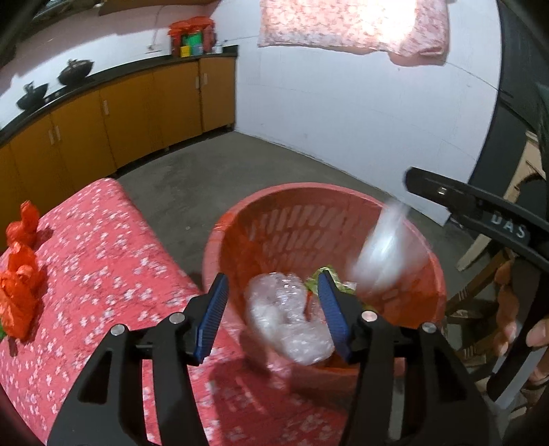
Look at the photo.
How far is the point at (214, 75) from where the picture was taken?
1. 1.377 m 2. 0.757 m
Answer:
1. 1.377 m
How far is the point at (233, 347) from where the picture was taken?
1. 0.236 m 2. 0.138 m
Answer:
2. 0.138 m
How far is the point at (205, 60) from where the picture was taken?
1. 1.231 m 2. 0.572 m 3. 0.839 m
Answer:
1. 1.231 m
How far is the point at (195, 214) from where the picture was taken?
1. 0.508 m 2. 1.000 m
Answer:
2. 1.000 m
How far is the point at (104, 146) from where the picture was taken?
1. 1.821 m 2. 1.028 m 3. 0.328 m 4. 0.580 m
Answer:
2. 1.028 m
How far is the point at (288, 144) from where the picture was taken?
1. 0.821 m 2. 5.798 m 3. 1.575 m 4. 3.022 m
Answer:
3. 1.575 m
